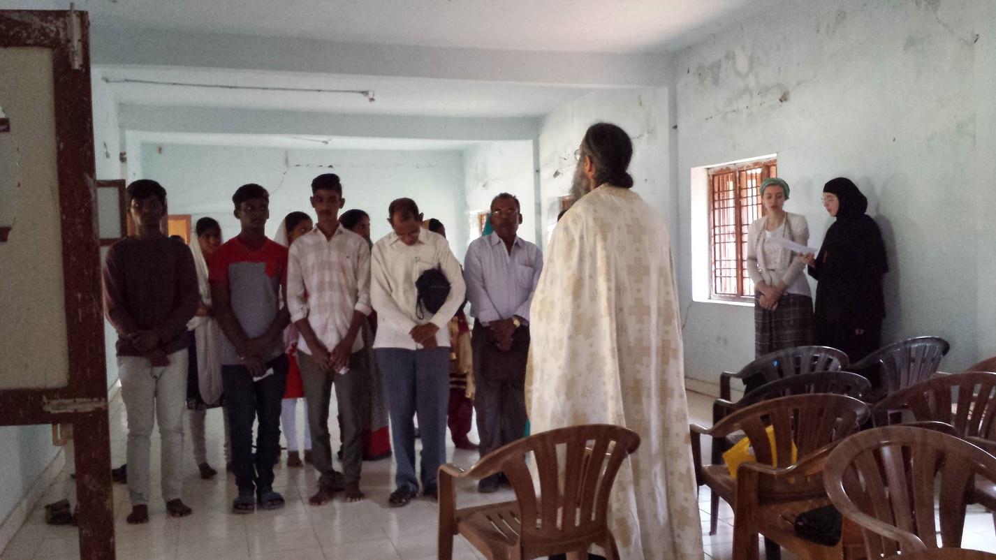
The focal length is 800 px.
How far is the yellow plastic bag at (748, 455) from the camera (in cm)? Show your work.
Edge pixels: (724, 464), (795, 444)
Physical span ≈ 26.8 cm
Span in the image = √((795 - 724)² + (464 - 444)²) = 74 px
Distance = focal length · physical span / span in the image = 800 · 26.8 / 74 = 289.7 cm
